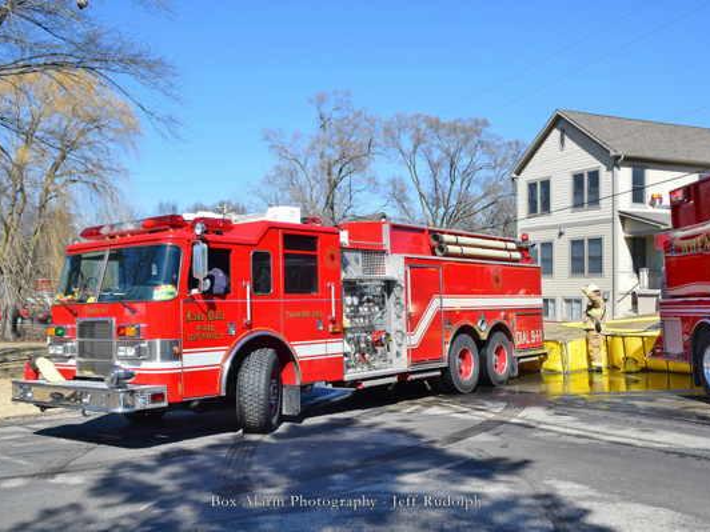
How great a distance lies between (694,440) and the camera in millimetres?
7549

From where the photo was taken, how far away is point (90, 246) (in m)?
8.49

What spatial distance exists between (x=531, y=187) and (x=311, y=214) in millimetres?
12791

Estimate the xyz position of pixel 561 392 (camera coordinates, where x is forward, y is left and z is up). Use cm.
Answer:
(1170, -352, -216)

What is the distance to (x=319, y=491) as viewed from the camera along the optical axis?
5.72 m

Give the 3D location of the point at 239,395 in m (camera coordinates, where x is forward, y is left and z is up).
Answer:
(8.03, 1.36, -1.52)

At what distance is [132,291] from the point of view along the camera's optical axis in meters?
7.68

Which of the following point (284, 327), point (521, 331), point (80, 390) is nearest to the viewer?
point (80, 390)

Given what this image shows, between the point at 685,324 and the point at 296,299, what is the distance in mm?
6526

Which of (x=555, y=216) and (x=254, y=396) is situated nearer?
(x=254, y=396)

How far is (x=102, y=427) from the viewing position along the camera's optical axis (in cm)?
916

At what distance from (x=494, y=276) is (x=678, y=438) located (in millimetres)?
5469

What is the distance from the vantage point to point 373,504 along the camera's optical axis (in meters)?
5.33

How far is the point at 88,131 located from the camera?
60.5ft

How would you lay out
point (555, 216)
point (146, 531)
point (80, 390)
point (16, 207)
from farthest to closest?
point (555, 216)
point (16, 207)
point (80, 390)
point (146, 531)

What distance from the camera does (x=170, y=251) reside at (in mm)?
7656

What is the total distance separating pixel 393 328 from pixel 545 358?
5370 millimetres

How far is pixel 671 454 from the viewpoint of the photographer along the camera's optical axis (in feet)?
22.7

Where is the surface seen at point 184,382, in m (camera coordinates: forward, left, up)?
(7.47, 1.86, -1.27)

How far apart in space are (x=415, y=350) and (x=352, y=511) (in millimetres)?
5690

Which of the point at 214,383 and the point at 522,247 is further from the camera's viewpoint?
the point at 522,247

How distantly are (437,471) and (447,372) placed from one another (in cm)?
531

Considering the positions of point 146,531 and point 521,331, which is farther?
point 521,331
